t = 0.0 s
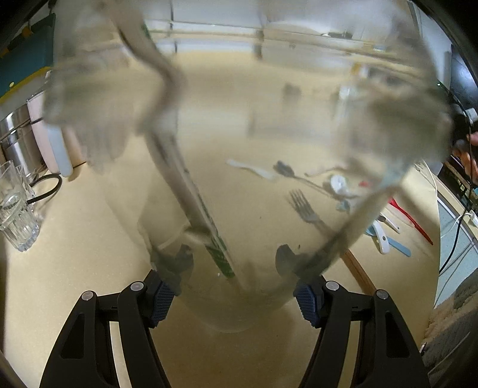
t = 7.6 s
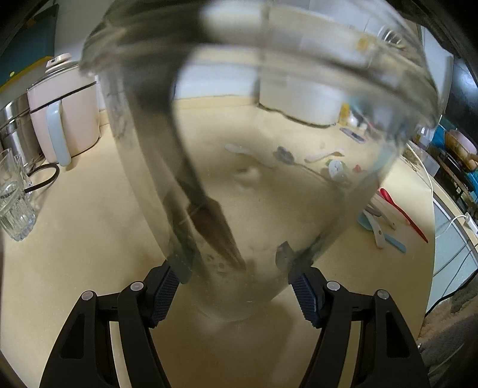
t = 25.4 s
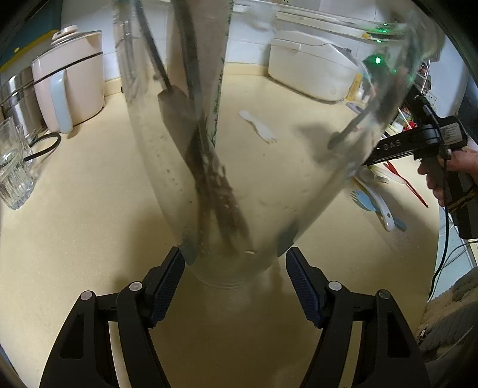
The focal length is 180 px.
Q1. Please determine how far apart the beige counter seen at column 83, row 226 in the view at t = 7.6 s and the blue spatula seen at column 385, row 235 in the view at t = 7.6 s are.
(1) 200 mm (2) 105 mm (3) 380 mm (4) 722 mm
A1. 3

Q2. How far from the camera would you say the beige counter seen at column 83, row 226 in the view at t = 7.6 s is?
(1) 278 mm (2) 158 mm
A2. 2

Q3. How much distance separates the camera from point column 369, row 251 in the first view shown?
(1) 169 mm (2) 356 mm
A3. 1

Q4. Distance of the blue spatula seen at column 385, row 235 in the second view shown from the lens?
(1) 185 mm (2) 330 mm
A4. 1

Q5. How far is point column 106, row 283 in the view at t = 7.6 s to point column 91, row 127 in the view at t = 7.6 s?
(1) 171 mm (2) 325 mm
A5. 2

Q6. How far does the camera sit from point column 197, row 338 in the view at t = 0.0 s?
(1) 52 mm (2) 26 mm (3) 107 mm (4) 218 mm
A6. 3

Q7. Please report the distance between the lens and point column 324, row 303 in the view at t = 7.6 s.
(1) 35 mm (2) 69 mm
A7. 2

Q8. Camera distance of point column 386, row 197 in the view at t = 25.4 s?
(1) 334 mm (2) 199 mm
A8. 2

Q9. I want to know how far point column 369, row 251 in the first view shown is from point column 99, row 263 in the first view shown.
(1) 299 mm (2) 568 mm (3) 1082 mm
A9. 1

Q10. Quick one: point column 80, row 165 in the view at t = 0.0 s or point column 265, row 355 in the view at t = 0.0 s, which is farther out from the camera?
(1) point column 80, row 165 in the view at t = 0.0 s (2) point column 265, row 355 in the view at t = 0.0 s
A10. 1

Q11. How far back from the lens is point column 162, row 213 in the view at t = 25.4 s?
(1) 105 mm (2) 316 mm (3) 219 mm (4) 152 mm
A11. 4

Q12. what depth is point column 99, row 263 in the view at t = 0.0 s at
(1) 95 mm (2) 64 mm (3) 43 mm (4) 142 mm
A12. 4

